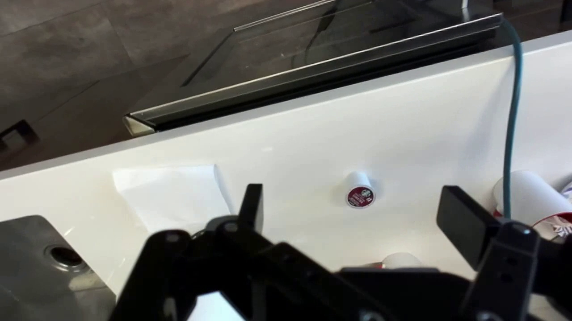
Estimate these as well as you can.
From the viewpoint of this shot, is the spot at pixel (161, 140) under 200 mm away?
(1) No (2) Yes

(1) No

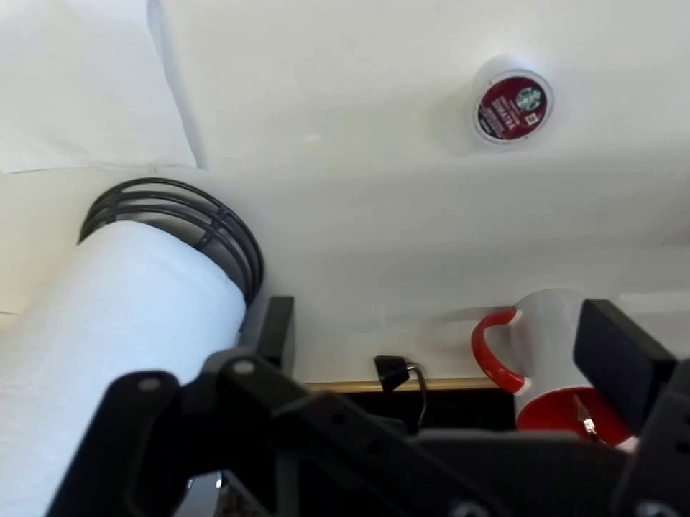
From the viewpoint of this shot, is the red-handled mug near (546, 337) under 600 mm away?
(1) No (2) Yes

(2) Yes

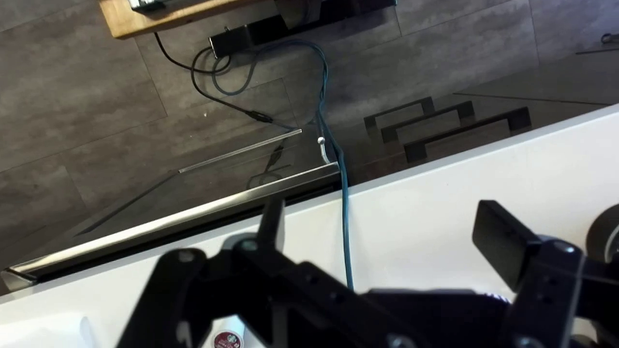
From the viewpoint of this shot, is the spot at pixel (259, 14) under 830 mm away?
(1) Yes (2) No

(2) No

